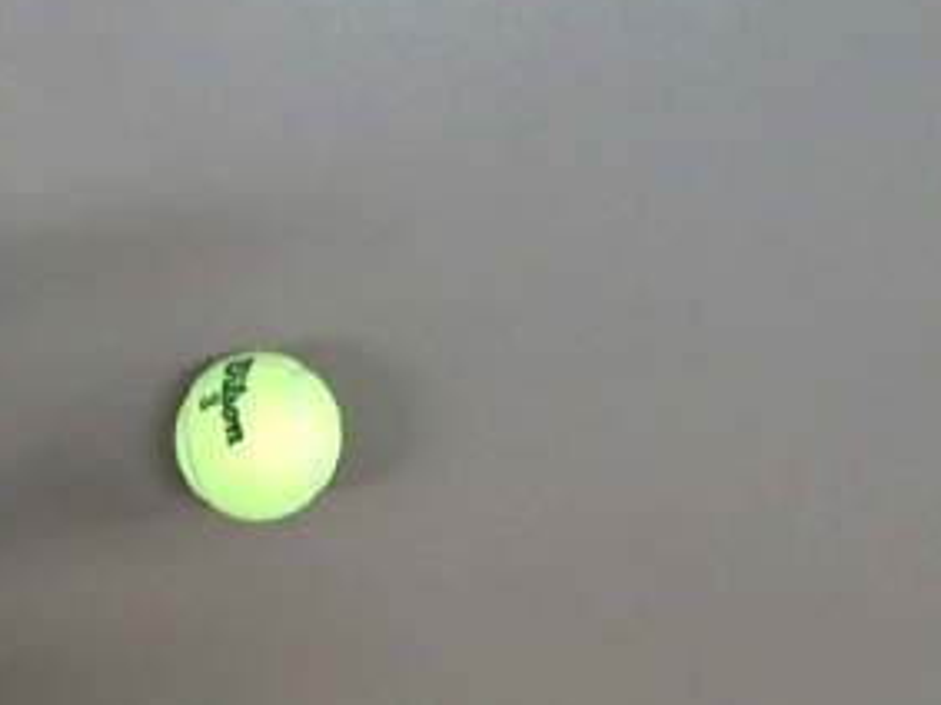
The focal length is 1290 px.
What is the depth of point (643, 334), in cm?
55.9
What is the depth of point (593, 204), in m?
0.54
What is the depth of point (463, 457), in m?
0.57
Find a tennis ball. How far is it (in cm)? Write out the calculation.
Position in the image: (257, 414)
Endpoints: (259, 354), (259, 520)
Size in the image = 520 − 354 = 166 px
Physical size ≈ 6.7 cm
Distance from the camera = focal length × physical size ÷ size in the image = 1290 × 6.7 ÷ 166 = 52.1 cm
